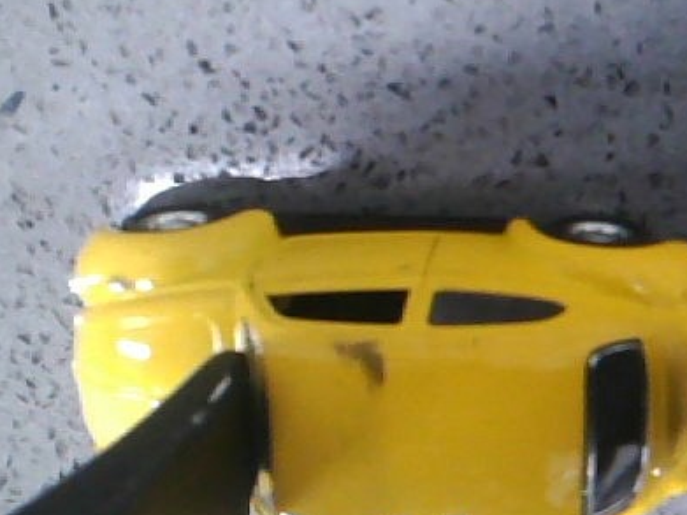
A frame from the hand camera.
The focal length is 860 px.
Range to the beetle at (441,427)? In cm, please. 10.9 centimeters
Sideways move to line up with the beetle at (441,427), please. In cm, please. left: 0.6 centimeters
